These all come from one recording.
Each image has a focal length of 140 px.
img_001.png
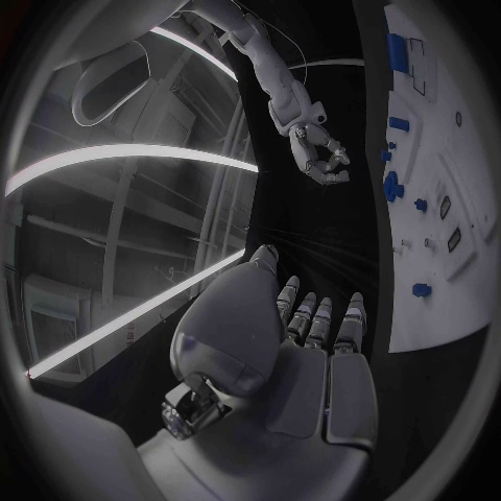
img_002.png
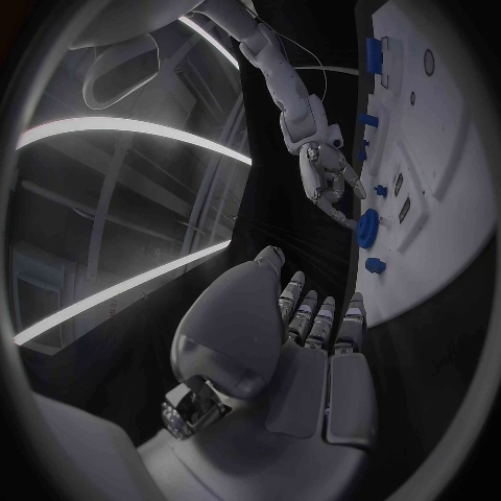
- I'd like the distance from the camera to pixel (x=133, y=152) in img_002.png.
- approximately 1415 millimetres
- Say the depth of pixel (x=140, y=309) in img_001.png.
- approximately 1114 millimetres
